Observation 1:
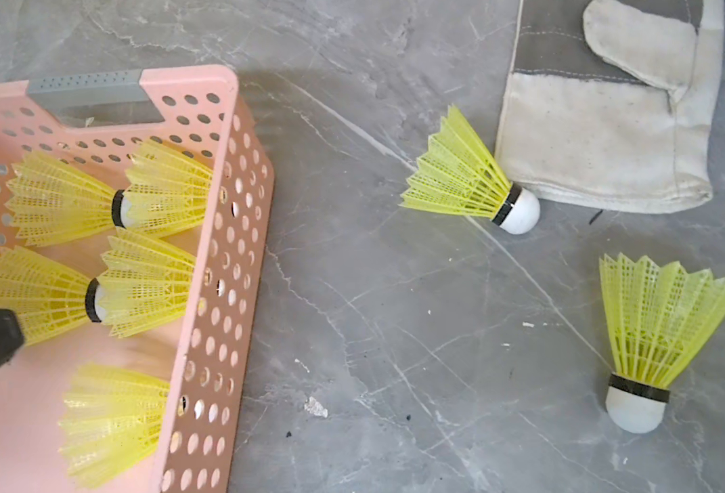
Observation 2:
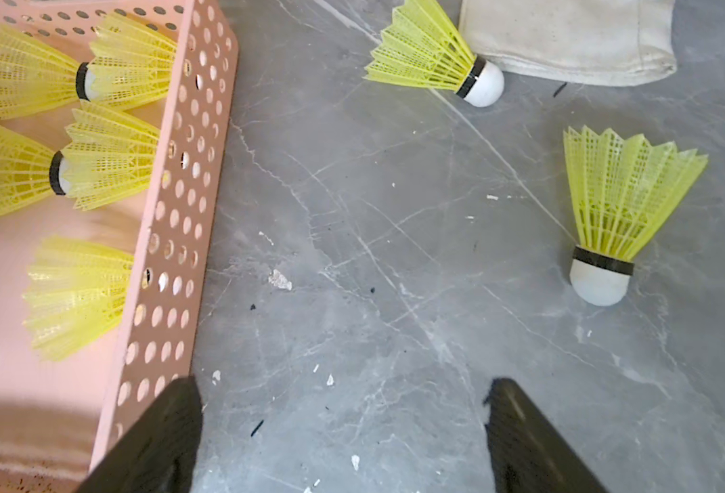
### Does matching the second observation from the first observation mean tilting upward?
no

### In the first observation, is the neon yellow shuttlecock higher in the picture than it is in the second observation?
no

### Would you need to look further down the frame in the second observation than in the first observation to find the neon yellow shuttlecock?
no

